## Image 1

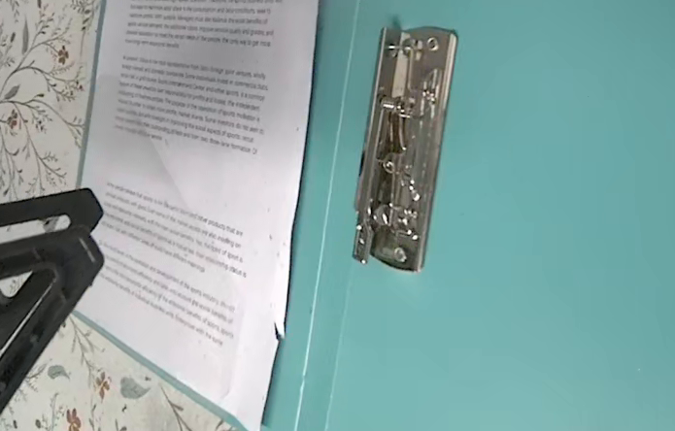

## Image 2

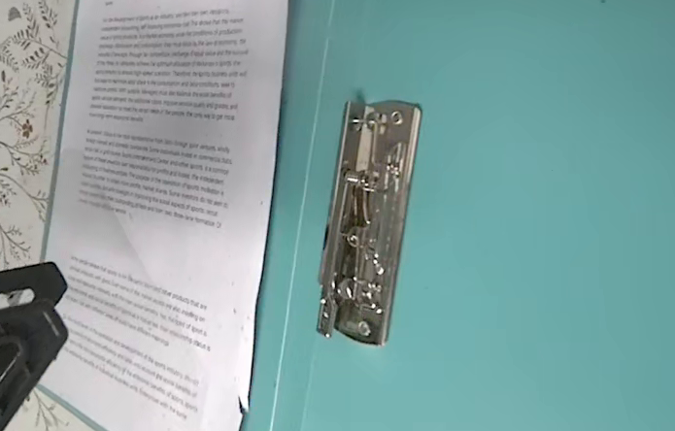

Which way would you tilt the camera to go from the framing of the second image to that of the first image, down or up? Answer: down
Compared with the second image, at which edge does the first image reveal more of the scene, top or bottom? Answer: bottom
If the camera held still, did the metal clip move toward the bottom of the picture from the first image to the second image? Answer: yes
